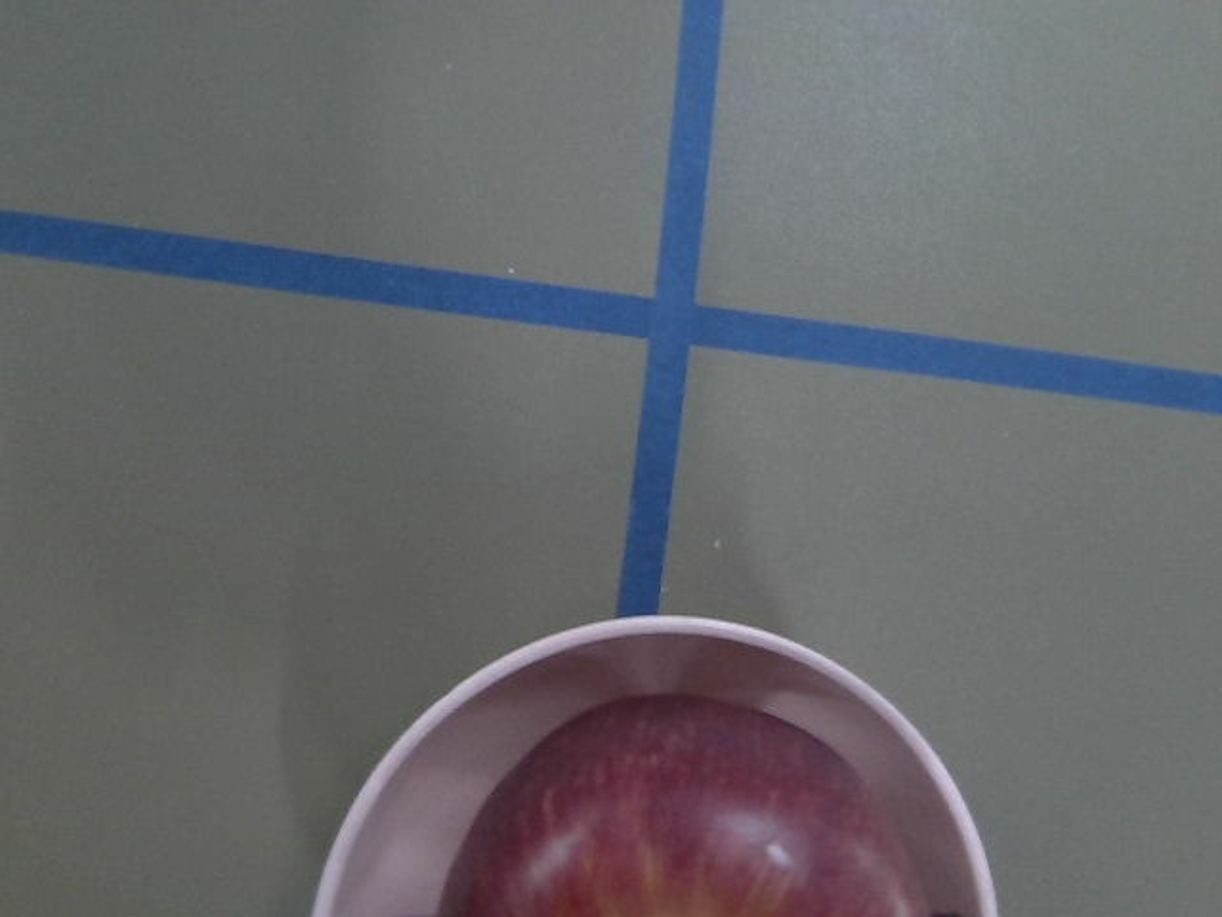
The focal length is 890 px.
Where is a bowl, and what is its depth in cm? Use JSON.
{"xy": [413, 810], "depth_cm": 17.9}
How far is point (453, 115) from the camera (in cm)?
21.3
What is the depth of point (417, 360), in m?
0.210
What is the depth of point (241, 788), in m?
0.205
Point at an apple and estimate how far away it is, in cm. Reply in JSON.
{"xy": [663, 803], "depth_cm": 15.8}
